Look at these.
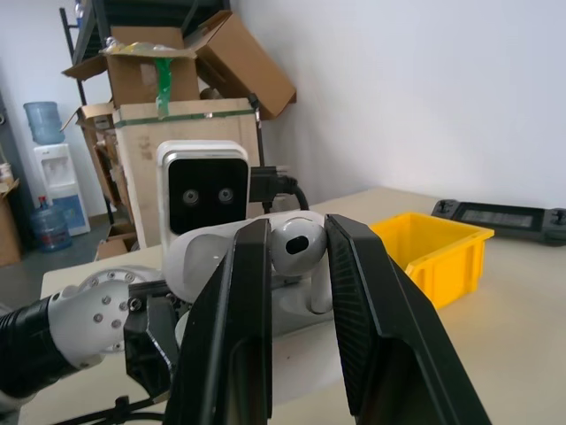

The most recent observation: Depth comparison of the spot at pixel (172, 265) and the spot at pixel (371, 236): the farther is the spot at pixel (172, 265).
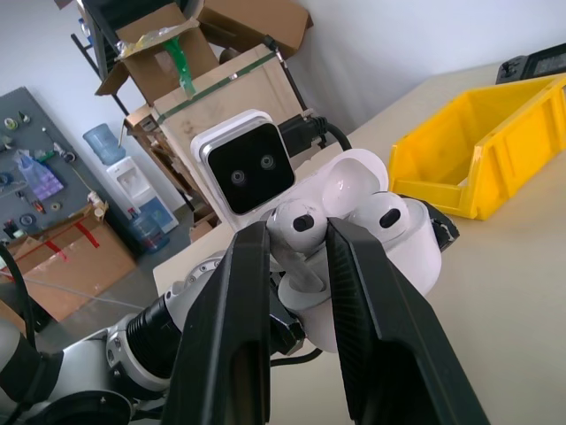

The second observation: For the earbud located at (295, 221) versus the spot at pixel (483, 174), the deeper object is the spot at pixel (483, 174).
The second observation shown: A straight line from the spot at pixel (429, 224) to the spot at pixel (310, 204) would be 4 cm long.
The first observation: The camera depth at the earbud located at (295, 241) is 9 cm.
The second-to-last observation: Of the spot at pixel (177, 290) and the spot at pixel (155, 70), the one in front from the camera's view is the spot at pixel (177, 290).
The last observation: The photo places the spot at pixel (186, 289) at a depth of 26 cm.
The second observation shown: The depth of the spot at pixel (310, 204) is 10 cm.
